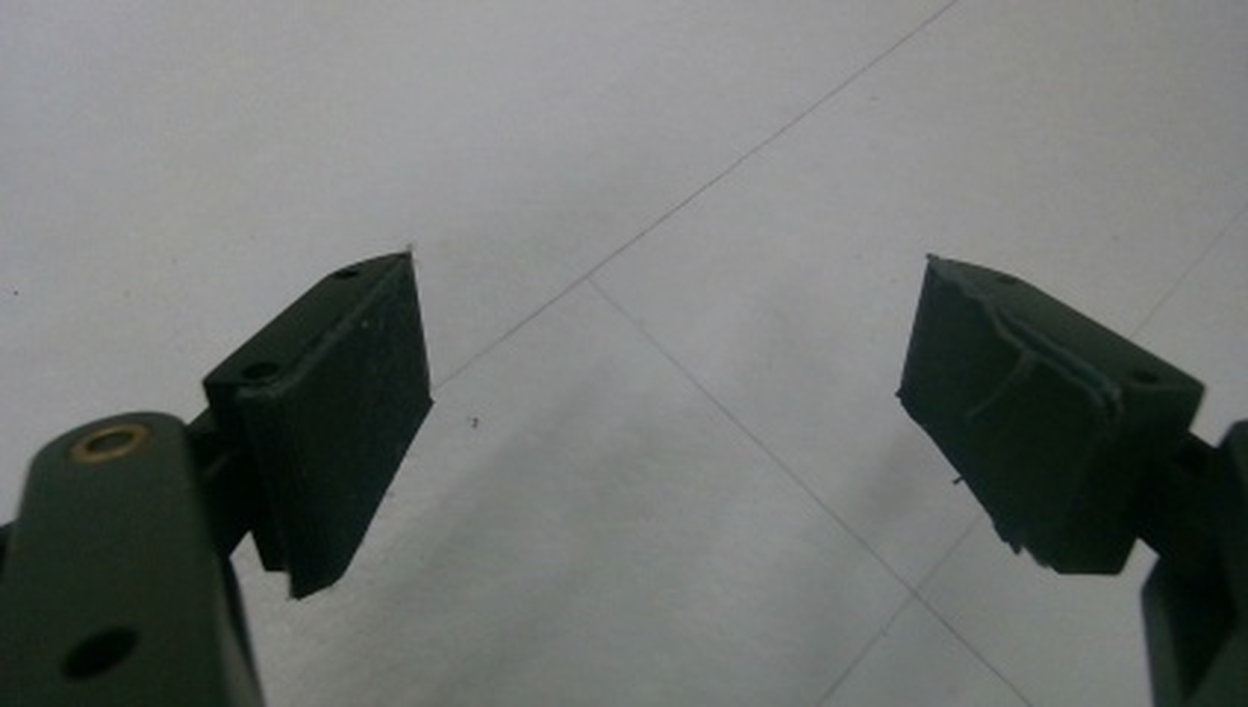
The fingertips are 3.1 centimetres off the work surface.
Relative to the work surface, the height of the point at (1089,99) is 0.0 centimetres.
